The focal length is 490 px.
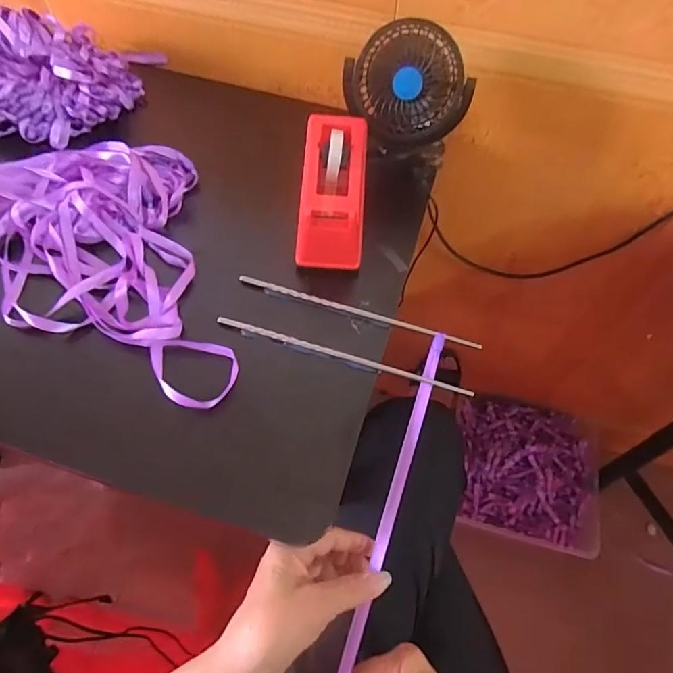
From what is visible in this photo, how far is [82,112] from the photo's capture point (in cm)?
54.4

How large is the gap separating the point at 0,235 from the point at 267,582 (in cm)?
39.1

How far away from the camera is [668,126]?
0.549m

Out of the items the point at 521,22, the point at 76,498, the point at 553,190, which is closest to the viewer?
the point at 521,22

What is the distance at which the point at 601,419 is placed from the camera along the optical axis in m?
1.032

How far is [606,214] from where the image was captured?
66.5 cm

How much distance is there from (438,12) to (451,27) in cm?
2.0

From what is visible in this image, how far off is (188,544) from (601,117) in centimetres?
102.4

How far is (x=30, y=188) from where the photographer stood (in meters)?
0.489

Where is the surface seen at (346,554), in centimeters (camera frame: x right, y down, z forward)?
(0.8, 18.1, 40.4)

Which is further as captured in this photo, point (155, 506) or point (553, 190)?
point (155, 506)

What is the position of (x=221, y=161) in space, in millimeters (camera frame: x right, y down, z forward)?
(-149, -227, 632)

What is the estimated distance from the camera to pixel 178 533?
102.4 centimetres

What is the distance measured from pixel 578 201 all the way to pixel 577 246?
0.290 ft

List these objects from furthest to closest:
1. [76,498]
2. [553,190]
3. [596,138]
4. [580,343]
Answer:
[76,498], [580,343], [553,190], [596,138]

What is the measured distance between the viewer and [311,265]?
17.54 inches

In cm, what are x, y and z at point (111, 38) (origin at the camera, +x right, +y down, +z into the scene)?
(-29.8, -39.4, 64.6)

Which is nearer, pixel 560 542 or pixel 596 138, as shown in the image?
pixel 596 138

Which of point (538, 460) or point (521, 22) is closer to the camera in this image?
point (521, 22)

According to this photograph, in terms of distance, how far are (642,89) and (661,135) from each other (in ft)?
0.207

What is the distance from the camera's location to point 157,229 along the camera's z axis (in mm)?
488

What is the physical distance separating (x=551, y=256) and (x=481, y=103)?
0.928 feet

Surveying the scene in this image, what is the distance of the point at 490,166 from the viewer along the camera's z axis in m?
0.650
